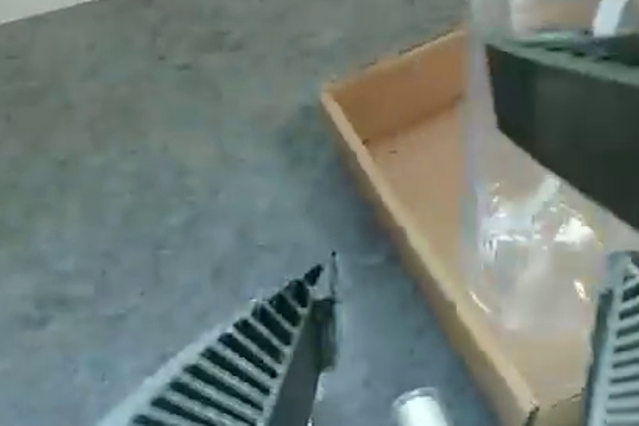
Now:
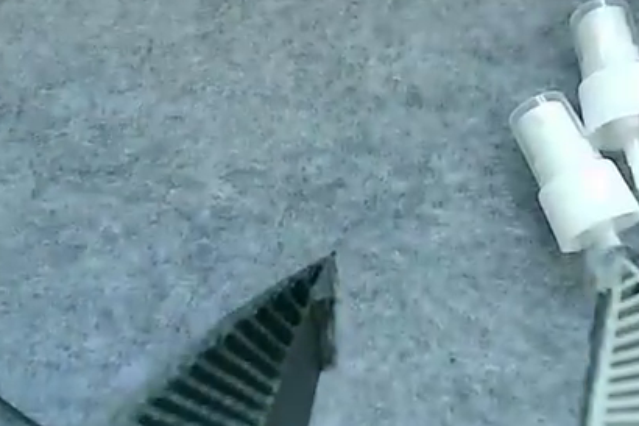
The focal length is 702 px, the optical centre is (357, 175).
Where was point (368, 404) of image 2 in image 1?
out of view
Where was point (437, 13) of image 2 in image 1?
[138, 334]
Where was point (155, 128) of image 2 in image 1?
out of view
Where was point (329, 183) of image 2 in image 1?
out of view
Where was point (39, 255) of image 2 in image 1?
out of view
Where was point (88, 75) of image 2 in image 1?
out of view
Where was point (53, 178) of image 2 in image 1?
out of view
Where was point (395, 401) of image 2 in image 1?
out of view
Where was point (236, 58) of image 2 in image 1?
out of view
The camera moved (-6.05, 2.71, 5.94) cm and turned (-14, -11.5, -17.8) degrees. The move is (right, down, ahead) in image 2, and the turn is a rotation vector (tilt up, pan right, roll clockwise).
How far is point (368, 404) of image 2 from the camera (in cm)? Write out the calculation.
In image 1: out of view, so can't triangulate
Depth by eye ≈ 18.5 cm
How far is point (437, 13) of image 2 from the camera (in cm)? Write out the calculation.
In image 1: (138, 334)
Lens distortion: small
With the camera's turn undone = (138, 334) rotated by (14, 11.5, 17.8) degrees = (276, 110)
Shift in x = 276 - 437 = -161 px
Pixels from centre = 276 - 357 = -81 px
Depth = (focal length × move right - pixels from centre × move ahead) / shift = (702 × (-6.05) - (-81) × 5.94) / (-161) = (-4247.1 - (-481.14)) / (-161) = -3765.96 / (-161) = 23.4 cm
